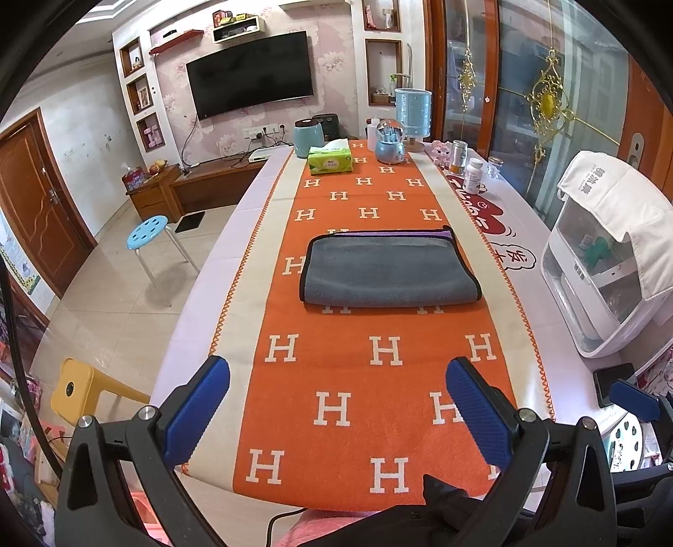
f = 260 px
So how far away from us is the spot at pixel 395,450 in this picture (cm)? Just the number. 25.9
Can you tell how much farther the camera is from the spot at pixel 194,188 than from the spot at pixel 436,289 (cm)? Just the number. 163.0
Let me know the depth of the spot at pixel 264,173. Use cm. Just the number. 81.3
Report the depth value at the spot at pixel 181,204. Use cm. Just the number. 214.5
Which is at less depth: the spot at pixel 472,265 or the spot at pixel 345,421? spot at pixel 345,421
